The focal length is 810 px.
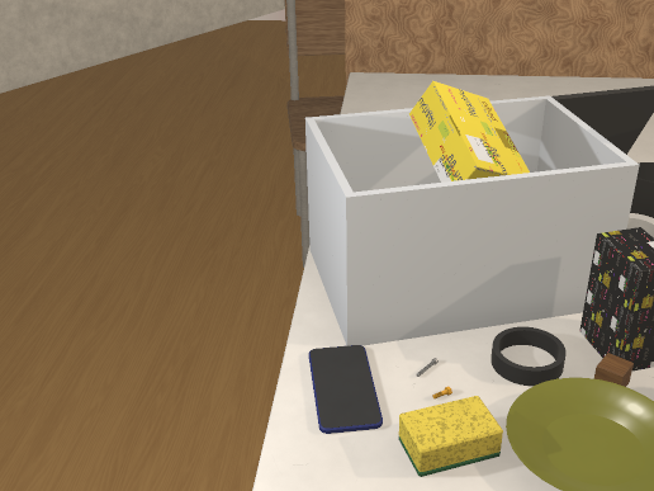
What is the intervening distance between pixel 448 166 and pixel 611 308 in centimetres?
27.1

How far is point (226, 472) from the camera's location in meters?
1.953

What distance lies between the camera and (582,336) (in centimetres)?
106.0

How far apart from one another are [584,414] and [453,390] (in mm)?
156

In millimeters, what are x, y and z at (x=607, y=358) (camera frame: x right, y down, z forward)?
(342, 137, 966)

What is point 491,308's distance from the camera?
1.069 metres

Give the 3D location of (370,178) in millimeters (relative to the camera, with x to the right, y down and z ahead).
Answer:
(66, -101, 1218)

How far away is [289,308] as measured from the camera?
8.369 feet

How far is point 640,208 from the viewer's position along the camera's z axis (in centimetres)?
126.7

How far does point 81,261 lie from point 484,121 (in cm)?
205.2

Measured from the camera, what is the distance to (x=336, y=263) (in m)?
1.055

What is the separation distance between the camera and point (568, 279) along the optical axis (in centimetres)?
107.3

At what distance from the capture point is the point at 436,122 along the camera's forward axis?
1.069m

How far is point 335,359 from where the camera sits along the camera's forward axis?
1017mm

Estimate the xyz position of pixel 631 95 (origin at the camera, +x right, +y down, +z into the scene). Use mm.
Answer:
(495, -243, 1295)

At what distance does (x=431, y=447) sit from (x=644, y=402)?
270 mm
